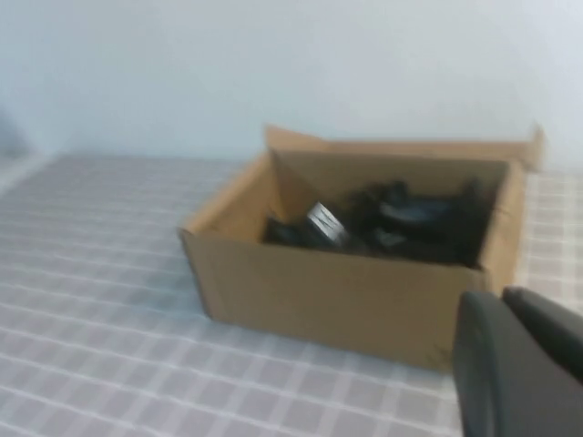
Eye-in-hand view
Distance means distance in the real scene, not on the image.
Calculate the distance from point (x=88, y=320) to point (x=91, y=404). roughly 145mm
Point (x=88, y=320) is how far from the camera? roughly 682mm
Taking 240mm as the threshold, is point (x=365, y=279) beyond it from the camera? yes
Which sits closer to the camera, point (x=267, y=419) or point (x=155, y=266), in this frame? point (x=267, y=419)
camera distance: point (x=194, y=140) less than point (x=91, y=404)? no
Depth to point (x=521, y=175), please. roughly 580mm
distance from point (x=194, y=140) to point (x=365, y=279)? roughly 647mm
